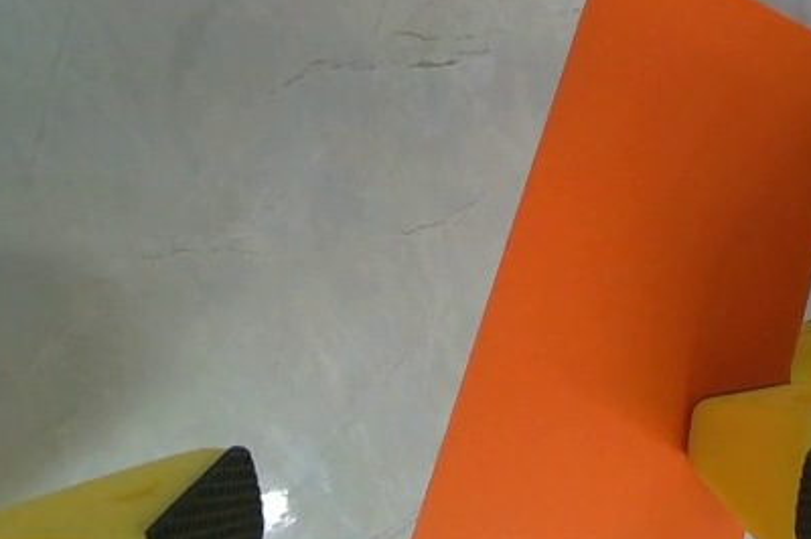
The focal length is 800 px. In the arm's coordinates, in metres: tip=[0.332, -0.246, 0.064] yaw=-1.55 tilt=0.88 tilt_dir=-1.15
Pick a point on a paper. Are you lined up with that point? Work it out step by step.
Paper: pixel (633, 349)
Going straight down, the gripper lands at: (309, 390)
Offset right in the image ~ 0.081 m
Offset up in the image ~ -0.014 m (as if seen from straight overhead; perspective puts the point's pixel above the landing spot)
Image right, in the arm's axes = (cos(yaw), sin(yaw)) = (cos(-1.55), sin(-1.55)) = (0.021, -1.000)
Image up, in the arm's axes = (-sin(yaw), cos(yaw)) = (1.000, 0.021)
Move = offset right * image right + offset up * image up = 0.081 * (0.021, -1.000) + (-0.014) * (1.000, 0.021) = (-0.012, -0.081) m
Goal = tip + move = (0.332, -0.246) + (-0.012, -0.081) = (0.320, -0.327) m
Length of the move = sqrt((-0.012)**2 + (-0.081)**2) = 0.082 m
Lined up (within 0.02 m)? 0.082 >= 0.02, so no
